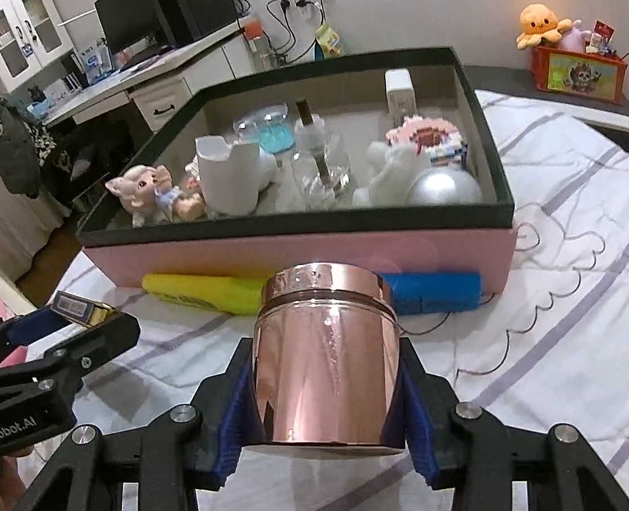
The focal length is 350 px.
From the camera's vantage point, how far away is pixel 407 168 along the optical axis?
174 mm

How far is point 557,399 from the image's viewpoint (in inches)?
4.59

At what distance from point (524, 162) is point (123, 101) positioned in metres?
1.438

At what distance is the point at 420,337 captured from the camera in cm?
16.1

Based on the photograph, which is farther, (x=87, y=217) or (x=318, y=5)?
(x=318, y=5)

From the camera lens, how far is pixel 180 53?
3.252 ft

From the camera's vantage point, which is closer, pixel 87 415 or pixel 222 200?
pixel 87 415

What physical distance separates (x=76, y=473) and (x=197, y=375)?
0.436 ft

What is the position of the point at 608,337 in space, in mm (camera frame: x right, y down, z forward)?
(147, 41, 123)

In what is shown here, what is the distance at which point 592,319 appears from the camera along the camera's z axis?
0.132 m

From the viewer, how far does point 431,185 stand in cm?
16.4

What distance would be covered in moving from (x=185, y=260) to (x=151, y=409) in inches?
3.61

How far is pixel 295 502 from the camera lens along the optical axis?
12.2 cm

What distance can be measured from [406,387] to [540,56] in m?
1.180

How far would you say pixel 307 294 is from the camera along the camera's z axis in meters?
0.099

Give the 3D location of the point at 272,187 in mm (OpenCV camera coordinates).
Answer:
(-34, -55, 275)

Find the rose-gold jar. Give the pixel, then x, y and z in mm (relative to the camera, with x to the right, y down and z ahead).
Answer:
(327, 359), at (3, 27, 87)
